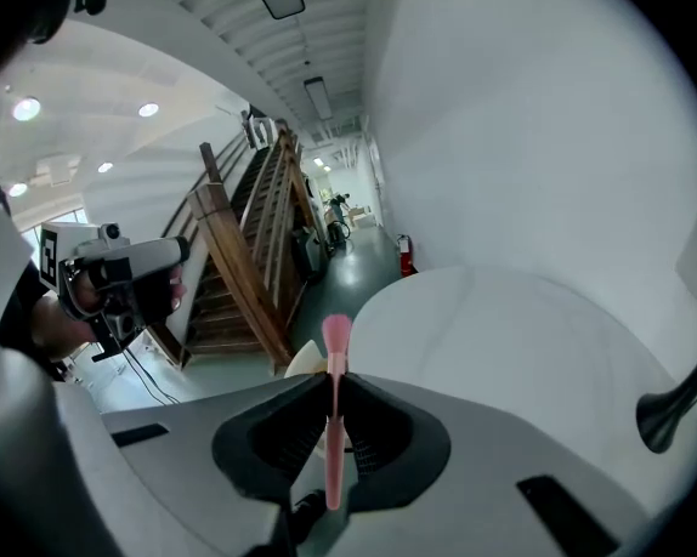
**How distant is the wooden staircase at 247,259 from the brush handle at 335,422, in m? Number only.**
1.05

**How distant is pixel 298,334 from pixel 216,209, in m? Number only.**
1.21

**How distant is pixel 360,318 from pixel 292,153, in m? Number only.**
2.81

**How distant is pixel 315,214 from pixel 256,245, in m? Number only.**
1.86

